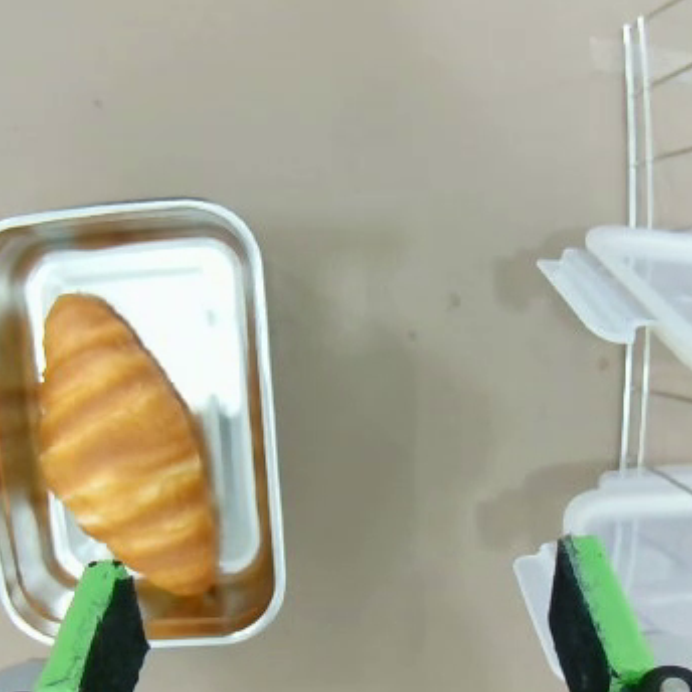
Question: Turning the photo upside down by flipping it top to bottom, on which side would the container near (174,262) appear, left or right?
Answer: left

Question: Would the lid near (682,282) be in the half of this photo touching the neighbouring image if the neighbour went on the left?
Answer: no

